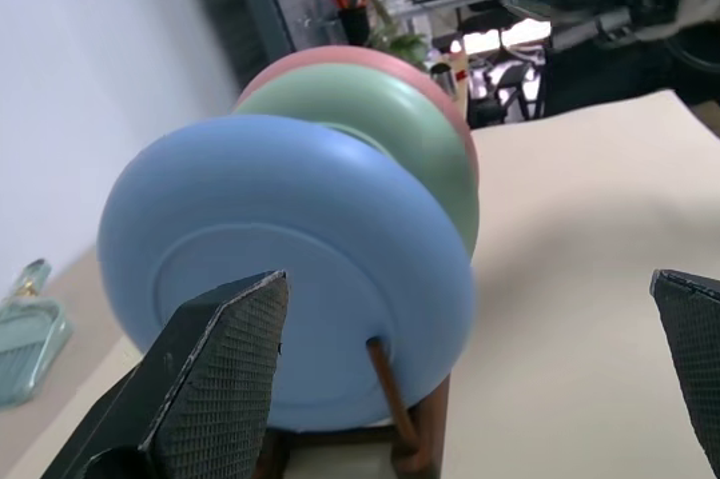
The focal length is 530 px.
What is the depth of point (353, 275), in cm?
21.2
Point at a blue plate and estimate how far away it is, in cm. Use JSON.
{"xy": [237, 196], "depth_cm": 19.9}
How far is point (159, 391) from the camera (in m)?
0.062
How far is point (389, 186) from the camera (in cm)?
20.6
